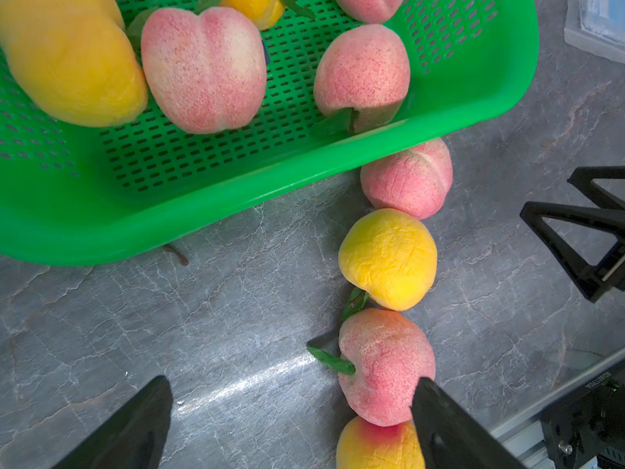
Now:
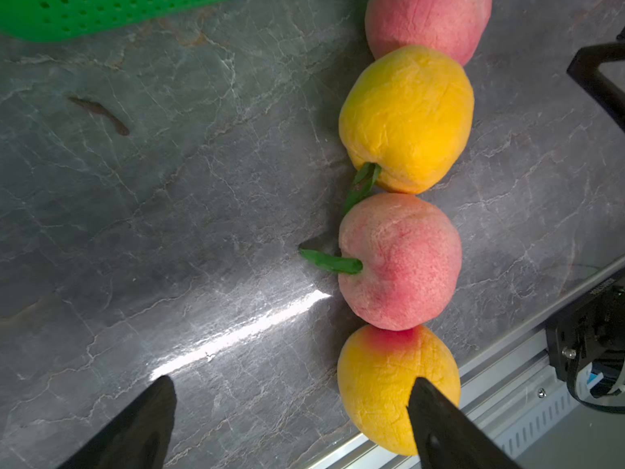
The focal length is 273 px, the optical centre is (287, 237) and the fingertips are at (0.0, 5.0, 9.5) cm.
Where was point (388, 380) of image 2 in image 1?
out of view
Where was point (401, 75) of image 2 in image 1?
[379, 238]
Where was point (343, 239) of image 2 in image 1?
[342, 344]
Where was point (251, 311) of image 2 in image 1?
[266, 397]
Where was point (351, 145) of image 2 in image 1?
[346, 277]
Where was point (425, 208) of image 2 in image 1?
[403, 329]
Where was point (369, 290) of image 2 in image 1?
[359, 392]
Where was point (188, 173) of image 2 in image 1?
[226, 289]
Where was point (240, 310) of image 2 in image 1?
[258, 396]
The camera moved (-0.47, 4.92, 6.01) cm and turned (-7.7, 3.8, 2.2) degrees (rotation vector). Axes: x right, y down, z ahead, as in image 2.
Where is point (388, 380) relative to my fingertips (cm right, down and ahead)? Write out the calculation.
In image 1: out of view, so can't triangulate
Estimated depth ≈ 15.9 cm
Right of the camera ≈ 5.9 cm
Down from the camera ≈ 7.8 cm
Offset = (right, down, depth) - fingertips = (5.9, 7.8, 15.9) - (0.0, 5.0, 9.5) = (5.9, 2.8, 6.4) cm
Between the fingers? no
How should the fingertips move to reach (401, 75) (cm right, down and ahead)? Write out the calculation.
In image 1: (379, 238)
Lens distortion: small, but non-square pixels can throw off triangulation
Estimated depth ≈ 14.0 cm
Right of the camera ≈ 5.8 cm
Down from the camera ≈ -7.8 cm
Offset = (right, down, depth) - fingertips = (5.8, -7.8, 14.0) - (0.0, 5.0, 9.5) = (5.8, -12.8, 4.5) cm
Between the fingers? no
